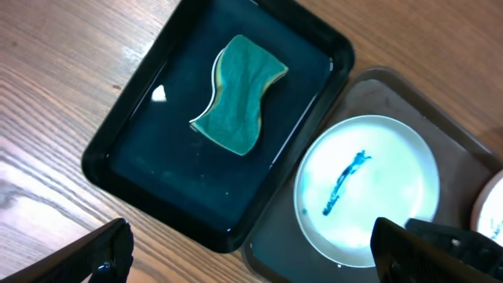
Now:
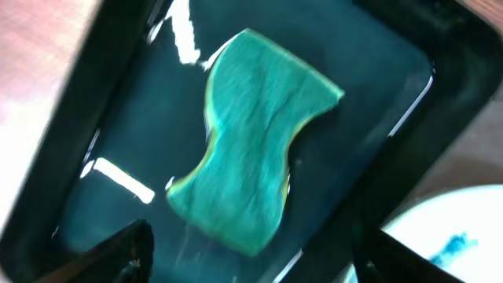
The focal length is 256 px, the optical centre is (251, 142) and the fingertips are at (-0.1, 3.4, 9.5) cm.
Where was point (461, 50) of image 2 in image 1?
[339, 50]
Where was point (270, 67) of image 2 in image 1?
[252, 52]
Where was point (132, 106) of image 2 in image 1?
[173, 74]
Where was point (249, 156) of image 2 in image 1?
[240, 99]
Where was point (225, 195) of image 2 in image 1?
[227, 120]
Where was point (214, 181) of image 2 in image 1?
[221, 112]
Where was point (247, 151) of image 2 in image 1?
[240, 95]
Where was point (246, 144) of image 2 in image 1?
[239, 91]
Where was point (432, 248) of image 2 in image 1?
[346, 161]
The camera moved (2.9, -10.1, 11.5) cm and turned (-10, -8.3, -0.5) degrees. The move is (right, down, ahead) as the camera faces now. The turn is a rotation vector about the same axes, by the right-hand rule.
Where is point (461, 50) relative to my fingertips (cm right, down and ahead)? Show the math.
Same point in image 1: (339, 50)
Lens distortion: small
With the camera's turn undone = (339, 50) rotated by (10, 8.3, 0.5) degrees = (394, -12)
Parallax in x = 394 - 461 = -67 px
Pixels from centre = 394 - 251 = 143 px
Depth = (focal length × move right - pixels from centre × move ahead) / parallax = (256 × 2.9 - 143 × 11.5) / (-67) = (742.4 - 1644.5) / (-67) = -902.1 / (-67) = 13.5 cm
Right of the camera ≈ 11.3 cm
Down from the camera ≈ -4.9 cm
From the fingertips = (right, down, depth) - fingertips = (11.3, -4.9, 13.5) - (-0.1, 3.4, 9.5) = (11.4, -8.3, 4.0) cm
Between the fingers? no
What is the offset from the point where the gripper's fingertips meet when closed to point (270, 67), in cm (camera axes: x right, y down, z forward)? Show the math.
Same point in image 1: (252, 52)
Lens distortion: small
With the camera's turn undone = (252, 52) rotated by (10, 8.3, 0.5) degrees = (292, -3)
Parallax in y = -3 - 67 = -70 px
Pixels from centre = -3 - 142 = -145 px
Depth = (focal length × move down - pixels from centre × move ahead) / parallax = (256 × (-10.1) - (-145) × 11.5) / (-70) = (-2585.6 - (-1667.5)) / (-70) = -918.1 / (-70) = 13.1 cm
Right of the camera = (x - centre x) × depth / focal length = (270 - 251) × 13.1 / 256 = 1.0 cm
Down from the camera = (y - centre y) × depth / focal length = (67 - 142) × 13.1 / 256 = -3.8 cm
From the fingertips = (right, down, depth) - fingertips = (1.0, -3.8, 13.1) - (-0.1, 3.4, 9.5) = (1.1, -7.2, 3.6) cm
Between the fingers? no
